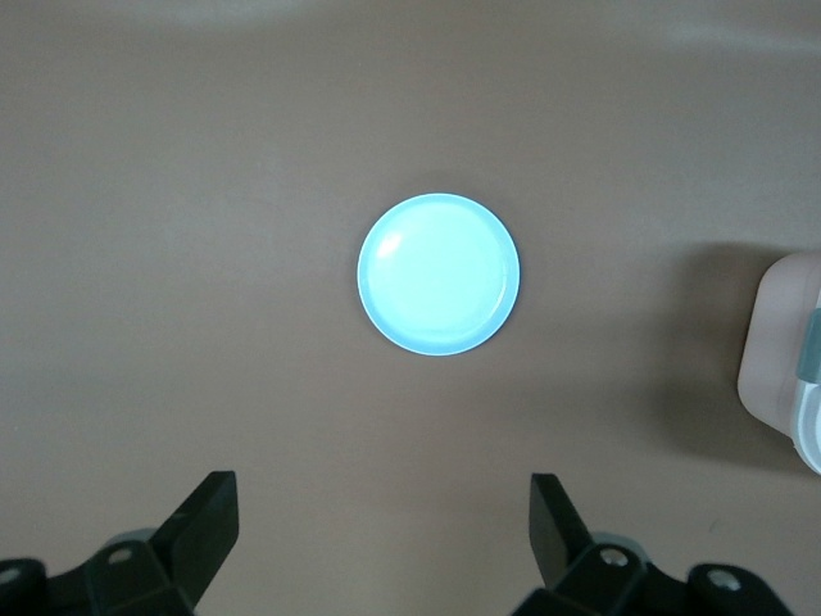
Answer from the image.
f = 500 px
Determine how far the end effector tips are from the blue plate at (x=438, y=275). I need it in cm.
43.4 cm.
